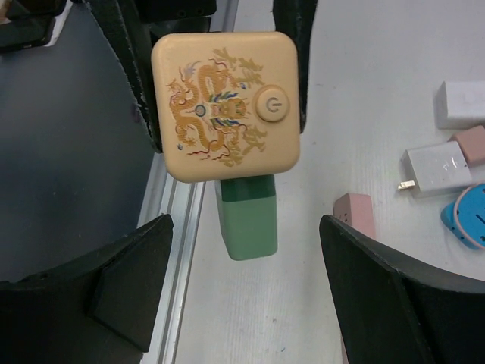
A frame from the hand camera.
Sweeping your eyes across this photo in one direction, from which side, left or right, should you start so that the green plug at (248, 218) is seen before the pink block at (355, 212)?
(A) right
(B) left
B

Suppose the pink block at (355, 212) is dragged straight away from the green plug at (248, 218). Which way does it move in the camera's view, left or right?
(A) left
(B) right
B

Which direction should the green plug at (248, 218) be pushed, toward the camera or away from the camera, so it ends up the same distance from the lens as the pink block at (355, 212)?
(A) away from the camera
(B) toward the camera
A

